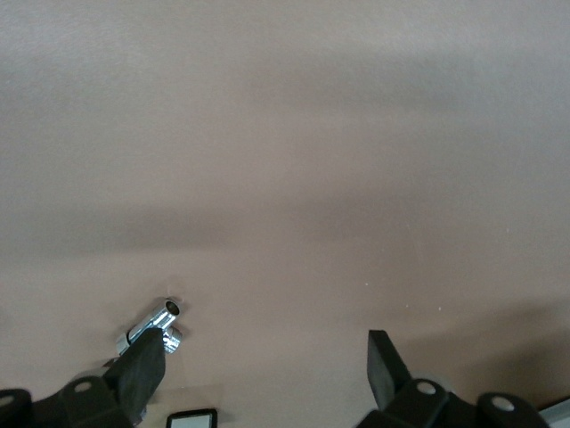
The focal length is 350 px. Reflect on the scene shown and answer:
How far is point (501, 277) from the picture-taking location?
0.331 meters

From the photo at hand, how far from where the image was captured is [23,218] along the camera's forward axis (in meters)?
0.251

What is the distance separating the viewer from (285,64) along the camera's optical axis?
23.0 centimetres

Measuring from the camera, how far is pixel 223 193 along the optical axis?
262 millimetres

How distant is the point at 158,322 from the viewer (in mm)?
280

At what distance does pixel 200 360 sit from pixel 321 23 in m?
0.300

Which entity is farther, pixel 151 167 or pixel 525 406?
pixel 151 167

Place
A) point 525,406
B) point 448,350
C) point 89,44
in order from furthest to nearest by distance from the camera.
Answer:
1. point 448,350
2. point 89,44
3. point 525,406

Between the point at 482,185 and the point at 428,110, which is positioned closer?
the point at 428,110

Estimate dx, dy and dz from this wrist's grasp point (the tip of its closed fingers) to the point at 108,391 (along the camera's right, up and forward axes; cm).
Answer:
(-4.3, 1.0, -6.2)

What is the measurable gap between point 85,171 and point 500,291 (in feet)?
1.247

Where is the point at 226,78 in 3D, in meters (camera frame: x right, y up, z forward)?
(-0.041, 0.093, 0.230)

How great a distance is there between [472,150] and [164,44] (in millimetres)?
239

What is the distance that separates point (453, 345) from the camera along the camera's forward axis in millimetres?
361

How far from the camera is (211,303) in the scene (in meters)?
0.301

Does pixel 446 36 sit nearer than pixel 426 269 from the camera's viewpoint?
Yes

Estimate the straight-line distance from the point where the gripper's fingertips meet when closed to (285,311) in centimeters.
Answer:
15.2

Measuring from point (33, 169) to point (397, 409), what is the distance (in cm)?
26.7

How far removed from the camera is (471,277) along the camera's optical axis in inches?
12.85

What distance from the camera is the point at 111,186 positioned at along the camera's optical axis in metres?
0.249

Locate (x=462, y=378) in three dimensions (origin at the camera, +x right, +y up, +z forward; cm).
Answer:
(19.6, -18.0, 38.4)

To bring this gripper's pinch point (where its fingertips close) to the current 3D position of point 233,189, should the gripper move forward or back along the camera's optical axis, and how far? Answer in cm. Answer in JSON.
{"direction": "forward", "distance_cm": 9.7}

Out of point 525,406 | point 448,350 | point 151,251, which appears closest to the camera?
point 525,406

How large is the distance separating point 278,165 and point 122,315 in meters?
0.186

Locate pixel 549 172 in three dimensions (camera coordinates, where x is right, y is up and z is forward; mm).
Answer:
(222, 38, 290)

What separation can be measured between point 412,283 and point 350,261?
68 mm

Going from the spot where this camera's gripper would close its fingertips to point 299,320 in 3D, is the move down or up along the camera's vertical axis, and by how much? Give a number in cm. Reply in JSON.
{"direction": "down", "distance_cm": 3.3}
